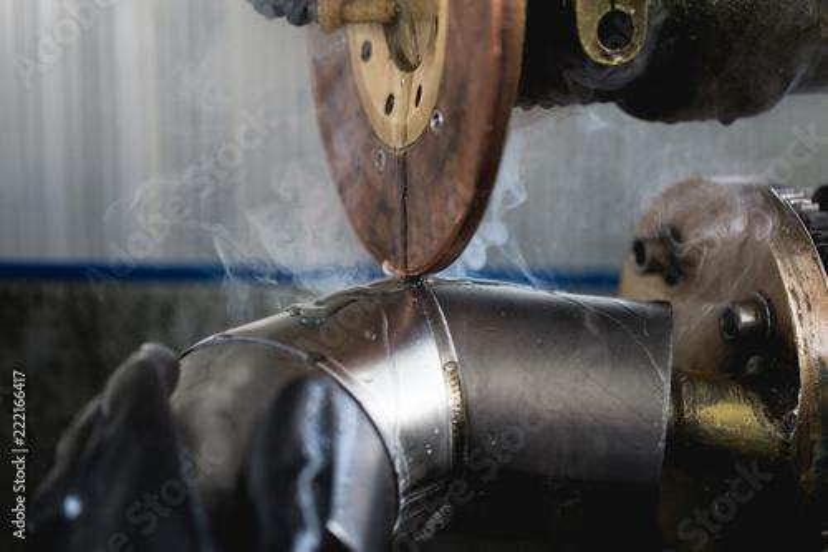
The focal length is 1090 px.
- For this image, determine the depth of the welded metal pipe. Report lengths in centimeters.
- The welded metal pipe is at a depth of 51.2 cm.
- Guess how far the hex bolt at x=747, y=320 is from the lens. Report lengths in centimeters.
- The hex bolt at x=747, y=320 sits 56.0 cm from the camera.
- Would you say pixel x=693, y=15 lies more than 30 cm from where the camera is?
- Yes
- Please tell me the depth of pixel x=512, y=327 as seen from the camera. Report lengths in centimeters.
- Pixel x=512, y=327 sits 53.2 cm from the camera.
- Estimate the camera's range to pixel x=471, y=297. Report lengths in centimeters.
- The z-distance from the camera to pixel x=471, y=297 is 54.4 cm.
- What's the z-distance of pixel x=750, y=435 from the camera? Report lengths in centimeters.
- The distance from the camera to pixel x=750, y=435 is 53.7 cm.
